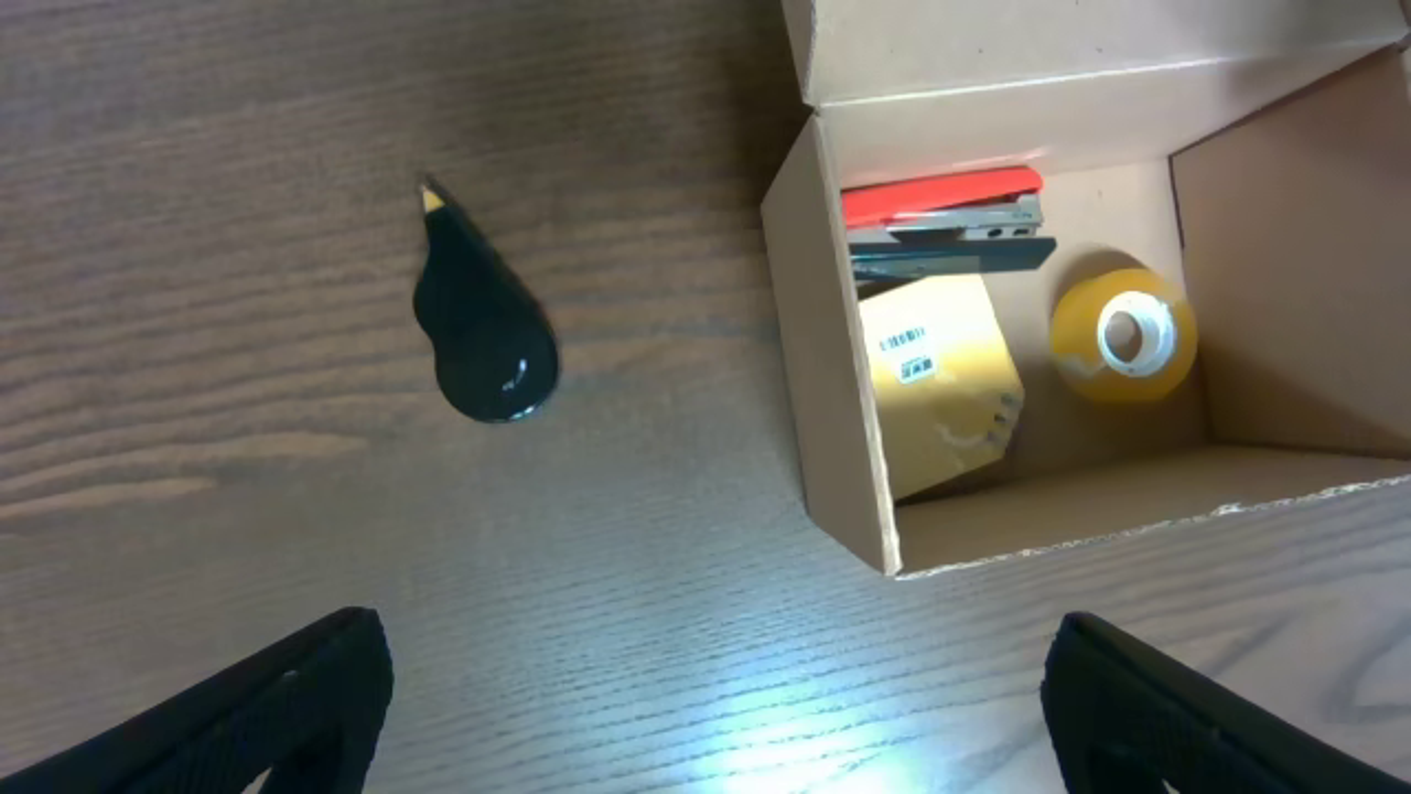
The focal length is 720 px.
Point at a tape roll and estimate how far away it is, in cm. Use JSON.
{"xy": [1123, 334], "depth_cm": 30.2}
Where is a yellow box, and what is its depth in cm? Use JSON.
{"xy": [944, 387], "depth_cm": 29.0}
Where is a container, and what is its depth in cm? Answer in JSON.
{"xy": [849, 420], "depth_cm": 21.4}
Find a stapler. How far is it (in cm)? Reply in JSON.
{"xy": [944, 210], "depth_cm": 28.4}
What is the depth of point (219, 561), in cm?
27.7
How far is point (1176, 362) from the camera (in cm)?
29.5
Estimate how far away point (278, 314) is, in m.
0.28
